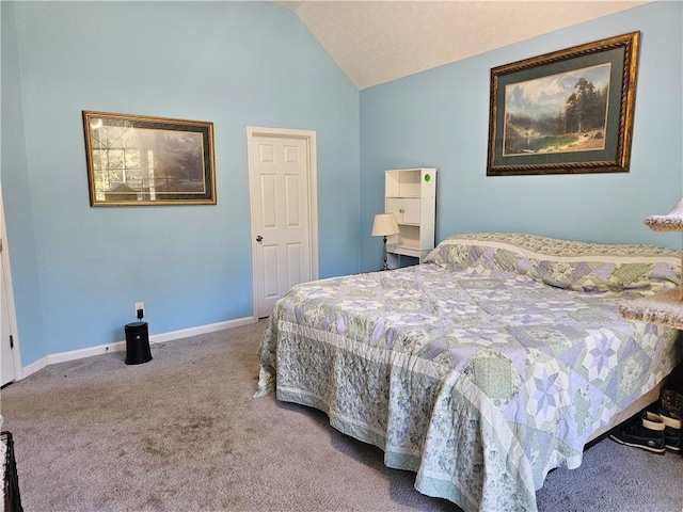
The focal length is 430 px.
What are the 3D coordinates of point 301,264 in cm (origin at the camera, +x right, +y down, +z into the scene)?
(-45, 9, 474)

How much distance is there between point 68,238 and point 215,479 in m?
2.35

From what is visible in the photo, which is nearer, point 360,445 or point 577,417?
point 577,417

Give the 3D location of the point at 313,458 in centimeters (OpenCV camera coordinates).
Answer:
(-14, 99, 210)

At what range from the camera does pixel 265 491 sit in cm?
186

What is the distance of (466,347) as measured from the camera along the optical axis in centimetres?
171

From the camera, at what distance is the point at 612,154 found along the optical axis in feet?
9.36

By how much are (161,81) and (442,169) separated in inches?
101

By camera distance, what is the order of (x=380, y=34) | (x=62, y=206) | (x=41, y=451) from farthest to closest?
(x=380, y=34) → (x=62, y=206) → (x=41, y=451)

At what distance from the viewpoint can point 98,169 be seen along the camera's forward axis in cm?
337

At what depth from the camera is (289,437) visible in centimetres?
227

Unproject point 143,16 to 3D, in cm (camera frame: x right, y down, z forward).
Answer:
(-160, -193, 344)

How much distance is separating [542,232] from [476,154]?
0.89m

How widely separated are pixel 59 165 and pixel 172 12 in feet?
5.16

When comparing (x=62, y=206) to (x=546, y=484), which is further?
(x=62, y=206)

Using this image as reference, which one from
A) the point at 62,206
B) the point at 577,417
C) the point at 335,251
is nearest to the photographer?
the point at 577,417

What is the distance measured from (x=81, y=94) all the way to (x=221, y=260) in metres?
1.74

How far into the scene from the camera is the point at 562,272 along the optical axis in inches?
108

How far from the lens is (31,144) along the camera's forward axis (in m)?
3.08

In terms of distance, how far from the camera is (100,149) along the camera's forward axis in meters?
3.37

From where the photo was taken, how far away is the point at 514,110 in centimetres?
338

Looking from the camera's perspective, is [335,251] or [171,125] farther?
[335,251]

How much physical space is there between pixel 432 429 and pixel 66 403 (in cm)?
234
